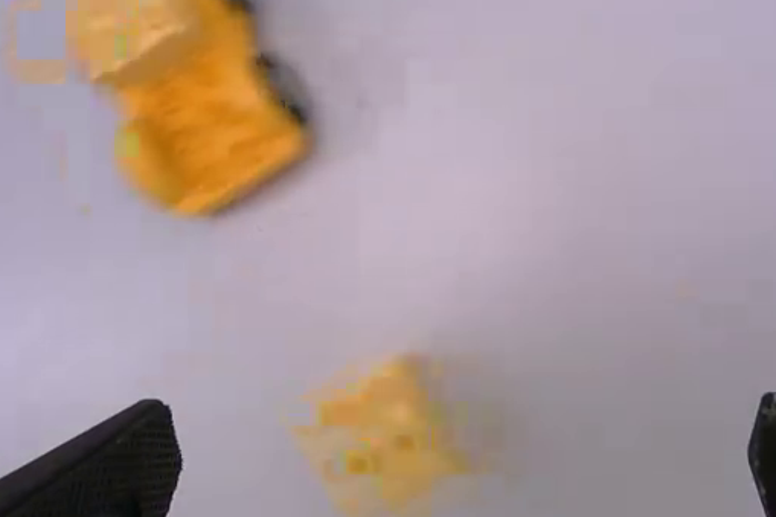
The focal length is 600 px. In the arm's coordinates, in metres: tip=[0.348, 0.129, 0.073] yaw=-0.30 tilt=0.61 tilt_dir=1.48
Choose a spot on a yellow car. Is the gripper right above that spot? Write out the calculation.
Yellow car: pixel (159, 22)
Spot straight below the gripper: (509, 360)
Error right in the image ≈ -0.110 m
Error up in the image ≈ 0.111 m
Image right, in the arm's axes = (cos(yaw), sin(yaw)) = (cos(-0.30), sin(-0.30)) = (0.955, -0.296)
Image up, in the arm's axes = (-sin(yaw), cos(yaw)) = (0.296, 0.955)
Move = error right * image right + error up * image up = -0.110 * (0.955, -0.296) + 0.111 * (0.296, 0.955) = (-0.072, 0.139) m
Target = tip + move = (0.348, 0.129) + (-0.072, 0.139) = (0.276, 0.268) m
Distance to move = sqrt((-0.072)^2 + 0.139^2) = 0.157 m
Lined up (within 0.02 m)? 0.157 >= 0.02, so no
